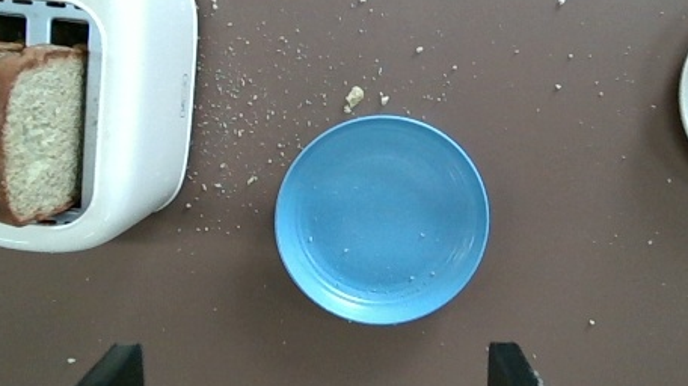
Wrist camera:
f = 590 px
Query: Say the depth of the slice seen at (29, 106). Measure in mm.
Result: 338
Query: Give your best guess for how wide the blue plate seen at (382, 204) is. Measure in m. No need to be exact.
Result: 0.20
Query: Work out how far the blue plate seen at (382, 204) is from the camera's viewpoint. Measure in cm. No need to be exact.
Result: 56
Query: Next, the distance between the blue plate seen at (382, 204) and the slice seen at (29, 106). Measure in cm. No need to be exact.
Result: 32
